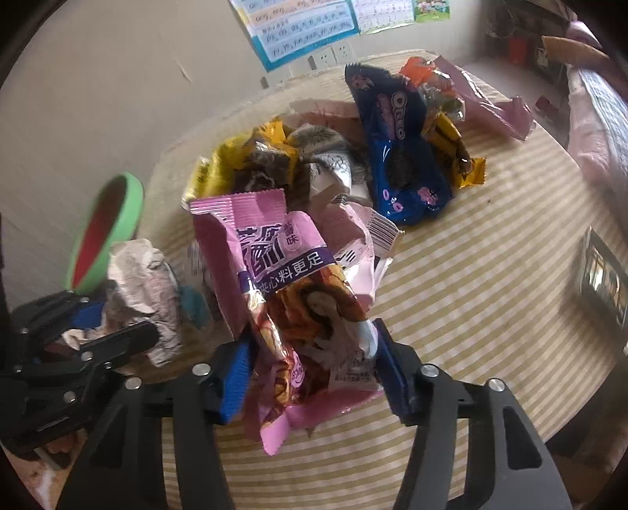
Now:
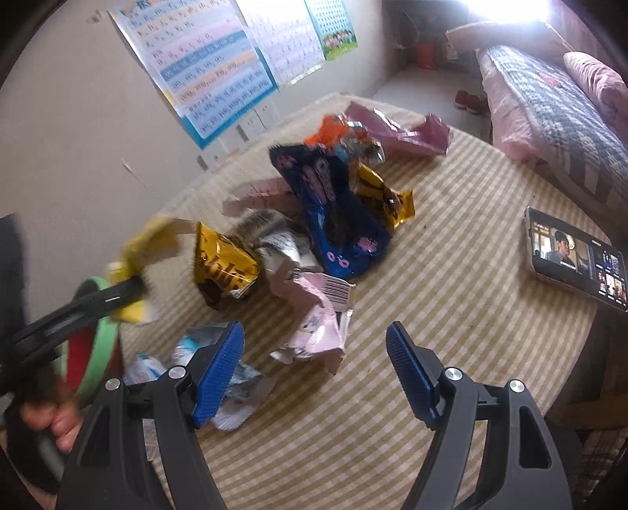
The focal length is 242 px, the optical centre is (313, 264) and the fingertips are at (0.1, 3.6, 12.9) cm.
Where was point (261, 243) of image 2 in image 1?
[312, 159]
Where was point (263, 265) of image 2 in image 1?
[309, 182]
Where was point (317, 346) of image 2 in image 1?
[347, 285]
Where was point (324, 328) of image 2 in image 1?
[358, 268]
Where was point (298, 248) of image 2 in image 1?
[352, 175]
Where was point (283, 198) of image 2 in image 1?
[347, 123]
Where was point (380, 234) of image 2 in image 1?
[441, 191]
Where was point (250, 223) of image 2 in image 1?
[305, 137]
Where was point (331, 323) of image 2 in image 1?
[366, 265]
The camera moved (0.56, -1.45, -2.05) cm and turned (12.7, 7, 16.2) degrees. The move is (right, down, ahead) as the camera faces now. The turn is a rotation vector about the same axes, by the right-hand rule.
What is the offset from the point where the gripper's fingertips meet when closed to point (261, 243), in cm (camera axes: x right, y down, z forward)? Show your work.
Same point in image 1: (312, 159)
Lens distortion: too large to triangulate
Estimated depth ≈ 18.0 cm
Right of the camera = (x - centre x) · depth / focal length = (261 - 313) · 18.0 / 242 = -3.9 cm
Down from the camera = (y - centre y) · depth / focal length = (243 - 264) · 18.0 / 242 = -1.6 cm
From the fingertips = (right, down, depth) - fingertips = (-3.9, -1.6, 18.0) - (0.1, 3.6, 12.9) = (-4.0, -5.2, 5.1) cm
Would closing now pinch that exact spot? no
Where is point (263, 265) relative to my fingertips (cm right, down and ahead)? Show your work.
Same point in image 1: (309, 182)
Lens distortion: too large to triangulate
Estimated depth ≈ 17.5 cm
Right of the camera = (x - centre x) · depth / focal length = (263 - 313) · 17.5 / 242 = -3.6 cm
Down from the camera = (y - centre y) · depth / focal length = (265 - 264) · 17.5 / 242 = 0.1 cm
From the fingertips = (right, down, depth) - fingertips = (-3.6, 0.1, 17.5) - (0.1, 3.6, 12.9) = (-3.7, -3.5, 4.6) cm
Would closing now pinch that exact spot? no
